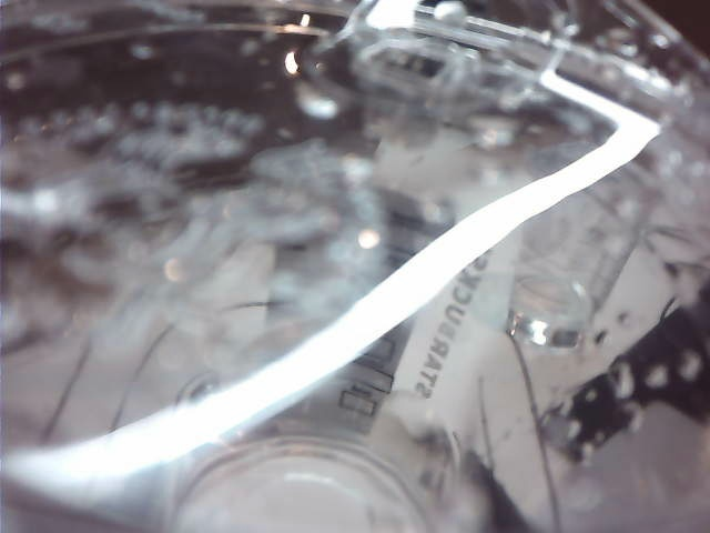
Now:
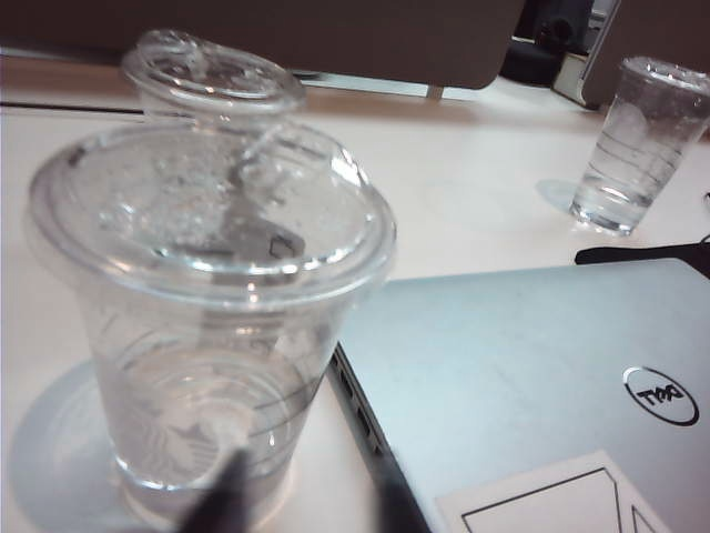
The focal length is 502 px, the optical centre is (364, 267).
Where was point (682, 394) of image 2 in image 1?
out of view
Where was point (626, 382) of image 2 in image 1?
out of view
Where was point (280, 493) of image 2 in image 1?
out of view
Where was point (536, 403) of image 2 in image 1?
out of view
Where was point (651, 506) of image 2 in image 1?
out of view
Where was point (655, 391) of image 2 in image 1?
out of view
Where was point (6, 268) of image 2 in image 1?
out of view
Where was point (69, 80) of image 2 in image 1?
out of view
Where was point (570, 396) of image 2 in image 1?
out of view
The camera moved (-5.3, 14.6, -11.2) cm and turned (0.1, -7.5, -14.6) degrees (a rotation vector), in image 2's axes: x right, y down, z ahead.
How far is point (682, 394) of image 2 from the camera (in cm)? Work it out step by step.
In image 1: out of view, so can't triangulate
Depth by eye ≈ 27.9 cm
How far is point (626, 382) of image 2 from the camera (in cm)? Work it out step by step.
In image 1: out of view, so can't triangulate
Depth by eye ≈ 27.7 cm
